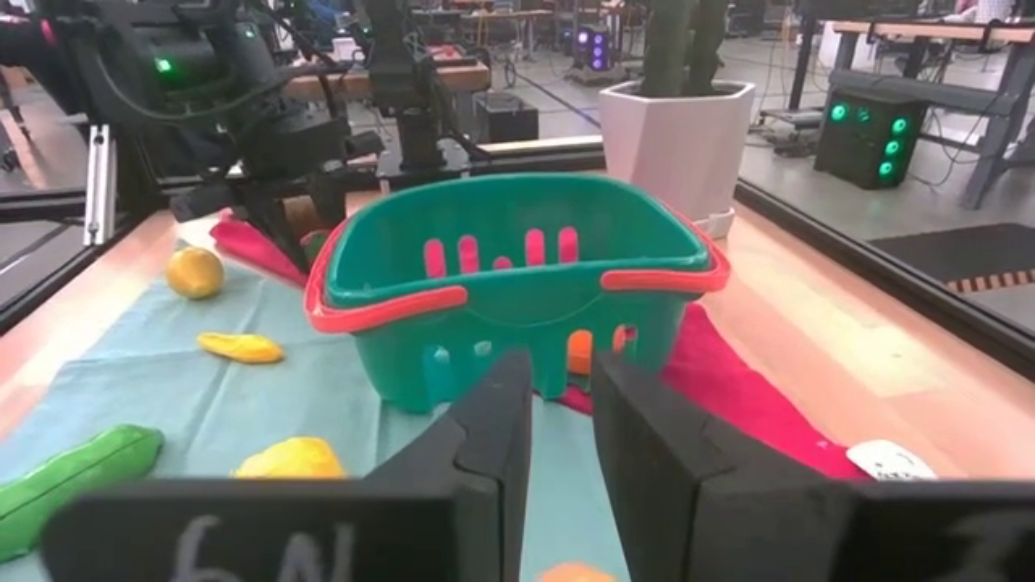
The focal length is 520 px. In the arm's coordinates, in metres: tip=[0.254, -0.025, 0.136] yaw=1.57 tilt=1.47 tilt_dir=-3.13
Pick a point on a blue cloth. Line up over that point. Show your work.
Blue cloth: at (228, 406)
Spot straight below the gripper: below the picture
Offset right in the picture ≈ -0.205 m
Offset up in the picture ≈ 0.173 m
Picture right, in the arm's axes = (cos(yaw), sin(yaw)) = (cos(1.57), sin(1.57)) = (0.001, 1.000)
Picture up, in the arm's axes = (-sin(yaw), cos(yaw)) = (-1.000, 0.001)
Move = offset right · picture right + offset up · picture up = -0.205 · (0.001, 1.000) + 0.173 · (-1.000, 0.001) = (-0.173, -0.205) m
Goal = tip + move = (0.254, -0.025) + (-0.173, -0.205) = (0.081, -0.230) m
Length of the move = √((-0.173)² + (-0.205)²) = 0.268 m
Already lined up (within 0.02 m)? 0.268 ≥ 0.02, so no
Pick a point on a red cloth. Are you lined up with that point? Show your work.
Red cloth: at (705, 372)
Spot straight below the gripper: below the picture
Offset right in the picture ≈ 0.105 m
Offset up in the picture ≈ 0.189 m
Picture right, in the arm's axes = (cos(yaw), sin(yaw)) = (cos(1.57), sin(1.57)) = (0.001, 1.000)
Picture up, in the arm's axes = (-sin(yaw), cos(yaw)) = (-1.000, 0.001)
Move = offset right · picture right + offset up · picture up = 0.105 · (0.001, 1.000) + 0.189 · (-1.000, 0.001) = (-0.189, 0.105) m
Goal = tip + move = (0.254, -0.025) + (-0.189, 0.105) = (0.065, 0.080) m
Length of the move = √((-0.189)² + 0.105²) = 0.216 m
Lined up (within 0.02 m)? 0.216 ≥ 0.02, so no
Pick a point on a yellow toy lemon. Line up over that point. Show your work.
Yellow toy lemon: at (191, 269)
Spot straight below the gripper: below the picture
Offset right in the picture ≈ -0.300 m
Offset up in the picture ≈ 0.315 m
Picture right, in the arm's axes = (cos(yaw), sin(yaw)) = (cos(1.57), sin(1.57)) = (0.001, 1.000)
Picture up, in the arm's axes = (-sin(yaw), cos(yaw)) = (-1.000, 0.001)
Move = offset right · picture right + offset up · picture up = -0.300 · (0.001, 1.000) + 0.315 · (-1.000, 0.001) = (-0.315, -0.300) m
Goal = tip + move = (0.254, -0.025) + (-0.315, -0.300) = (-0.061, -0.325) m
Length of the move = √((-0.315)² + (-0.300)²) = 0.435 m
Already lined up (within 0.02 m)? 0.435 ≥ 0.02, so no
